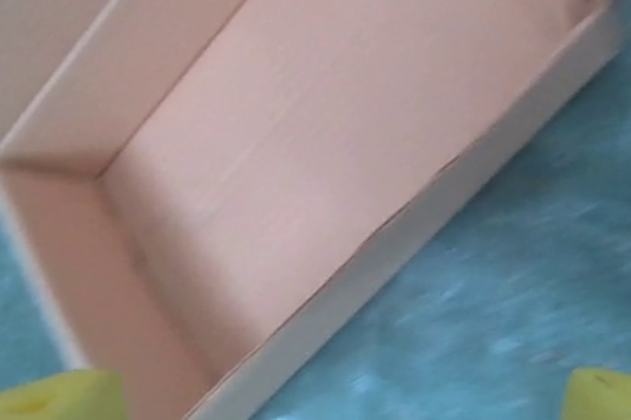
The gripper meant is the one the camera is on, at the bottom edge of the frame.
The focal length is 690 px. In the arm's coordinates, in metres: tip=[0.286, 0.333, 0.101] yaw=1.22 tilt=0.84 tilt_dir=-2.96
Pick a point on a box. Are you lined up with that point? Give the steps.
Box: pixel (354, 21)
Going straight down, the gripper lands at: (517, 361)
Offset right in the image ≈ -0.040 m
Offset up in the image ≈ 0.095 m
Image right, in the arm's axes = (cos(yaw), sin(yaw)) = (cos(1.22), sin(1.22)) = (0.344, 0.939)
Image up, in the arm's axes = (-sin(yaw), cos(yaw)) = (-0.939, 0.344)
Move = offset right · image right + offset up · image up = -0.040 · (0.344, 0.939) + 0.095 · (-0.939, 0.344) = (-0.103, -0.005) m
Target = tip + move = (0.286, 0.333) + (-0.103, -0.005) = (0.183, 0.328) m
Length of the move = √((-0.103)² + (-0.005)²) = 0.103 m
Lined up (within 0.02 m)? 0.103 ≥ 0.02, so no
